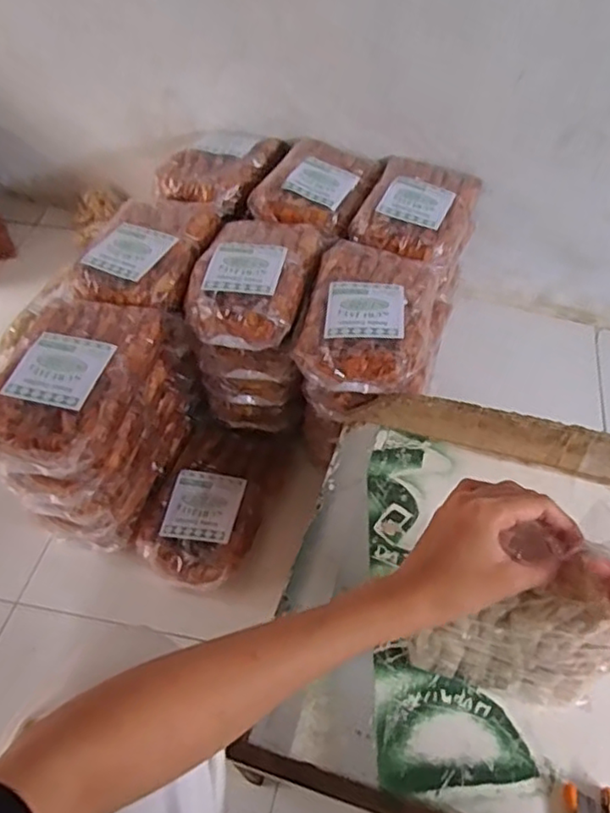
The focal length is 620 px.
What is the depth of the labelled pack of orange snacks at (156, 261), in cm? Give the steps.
Edge pixels: (75, 290), (220, 217)
Real size ≈ 23.1 cm
Size in the image = √((220 - 75)² + (290 - 217)²) = 162 px
Depth = focal length × real size / size in the image = 620 × 23.1 / 162 = 88.4 cm
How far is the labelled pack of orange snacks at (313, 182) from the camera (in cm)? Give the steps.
Edge pixels: (247, 212), (381, 164)
Real size ≈ 22.5 cm
Size in the image = √((381 - 247)² + (212 - 164)²) = 142 px
Depth = focal length × real size / size in the image = 620 × 22.5 / 142 = 98.2 cm
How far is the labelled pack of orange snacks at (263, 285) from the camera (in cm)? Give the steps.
Edge pixels: (188, 286), (309, 285)
Real size ≈ 16.7 cm
Size in the image = √((309 - 188)² + (286 - 285)²) = 121 px
Depth = focal length × real size / size in the image = 620 × 16.7 / 121 = 85.6 cm
